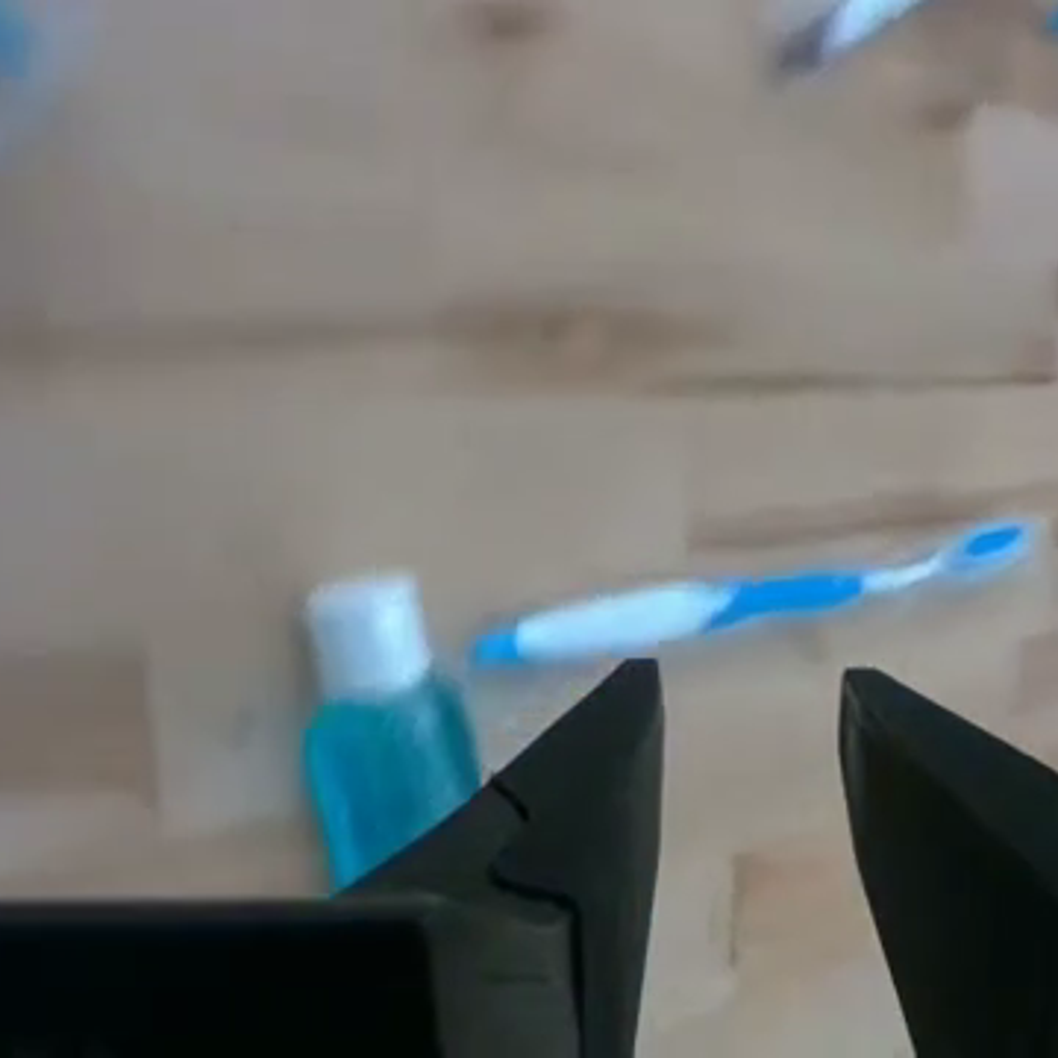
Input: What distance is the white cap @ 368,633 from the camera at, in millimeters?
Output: 192
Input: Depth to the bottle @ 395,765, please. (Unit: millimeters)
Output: 197
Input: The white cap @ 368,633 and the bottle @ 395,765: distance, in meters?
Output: 0.029
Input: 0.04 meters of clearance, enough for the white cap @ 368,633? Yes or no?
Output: Yes
